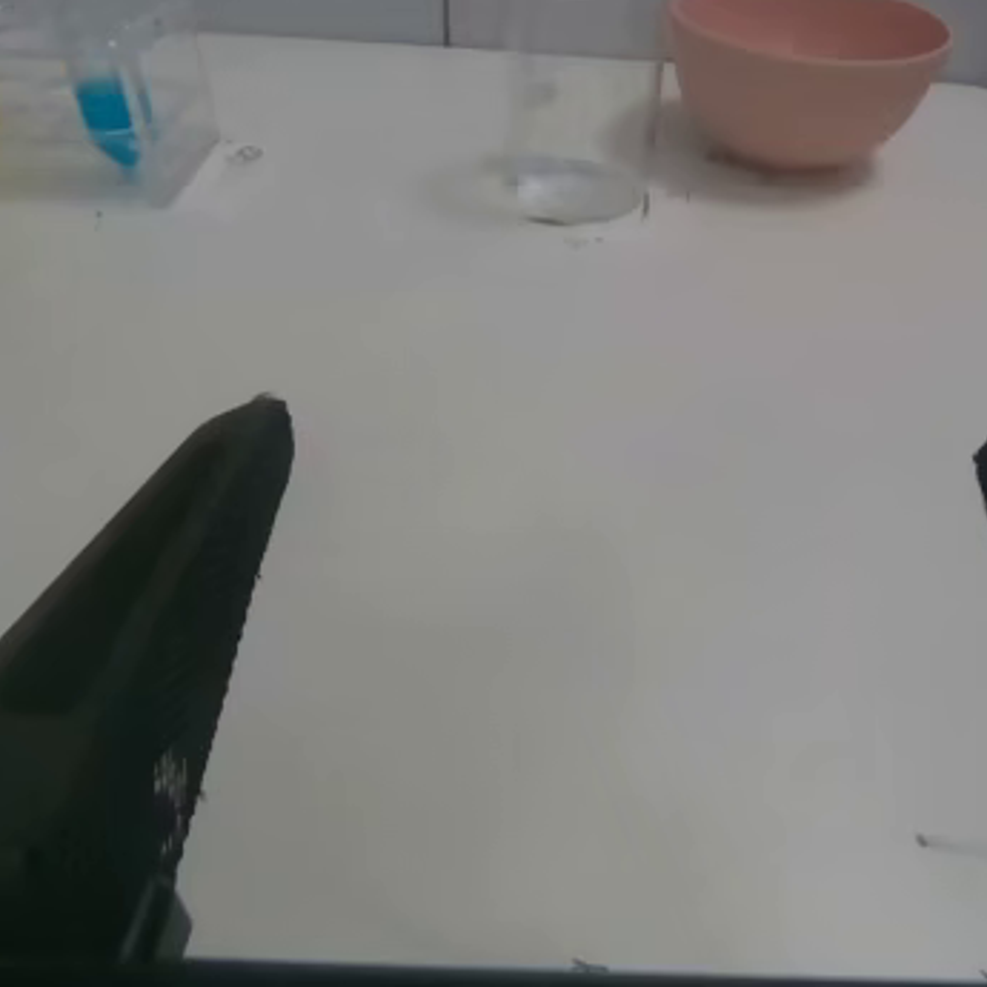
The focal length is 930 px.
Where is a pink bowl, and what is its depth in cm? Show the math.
Location: (782, 81)
Edges: (679, 71), (936, 71)
Apparent size = 936 - 679 = 257 px
Real size ≈ 12.6 cm
Depth = focal length × real size / apparent size = 930 × 12.6 / 257 = 45.6 cm
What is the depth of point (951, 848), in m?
0.23
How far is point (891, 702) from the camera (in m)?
0.26
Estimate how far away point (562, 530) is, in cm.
30.3
